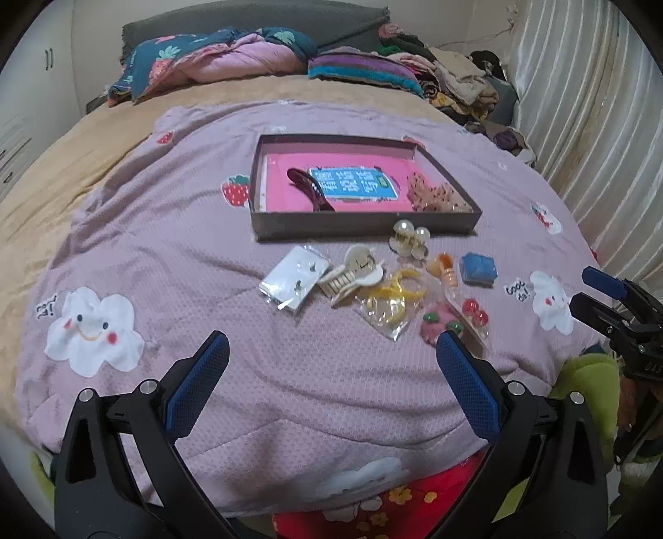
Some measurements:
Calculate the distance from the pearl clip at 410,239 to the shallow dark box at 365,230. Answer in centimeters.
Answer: They're about 5.3 cm apart.
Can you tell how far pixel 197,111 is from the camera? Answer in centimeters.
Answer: 51.0 cm or so.
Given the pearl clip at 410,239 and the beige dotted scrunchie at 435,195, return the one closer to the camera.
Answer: The pearl clip is closest.
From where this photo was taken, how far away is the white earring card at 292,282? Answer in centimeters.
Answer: I'd say 22.7 cm.
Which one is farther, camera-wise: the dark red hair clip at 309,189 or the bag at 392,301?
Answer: the dark red hair clip
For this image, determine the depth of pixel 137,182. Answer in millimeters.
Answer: The depth is 297 mm.
